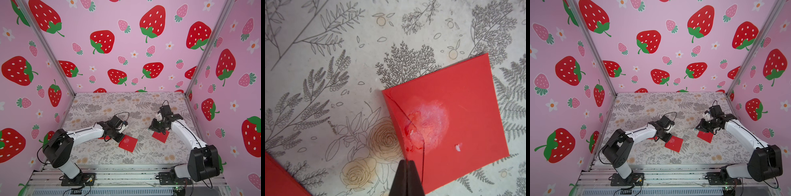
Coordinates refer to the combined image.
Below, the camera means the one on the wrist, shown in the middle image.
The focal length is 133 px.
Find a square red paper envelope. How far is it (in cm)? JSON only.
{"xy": [461, 99], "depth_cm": 13.1}
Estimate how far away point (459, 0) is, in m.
0.121
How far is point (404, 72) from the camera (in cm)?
11.9
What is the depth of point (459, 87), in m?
0.129
